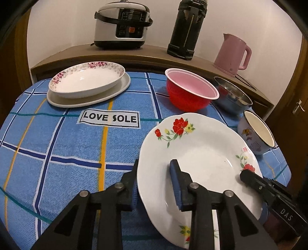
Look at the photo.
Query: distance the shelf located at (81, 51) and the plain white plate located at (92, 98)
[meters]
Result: 0.323 m
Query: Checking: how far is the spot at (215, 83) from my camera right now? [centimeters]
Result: 24.6 cm
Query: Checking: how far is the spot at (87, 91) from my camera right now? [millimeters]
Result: 156 mm
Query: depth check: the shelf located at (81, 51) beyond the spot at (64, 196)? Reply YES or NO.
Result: YES
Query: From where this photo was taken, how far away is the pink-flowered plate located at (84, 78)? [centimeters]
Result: 22.5 cm
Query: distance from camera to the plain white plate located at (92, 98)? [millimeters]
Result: 175 mm
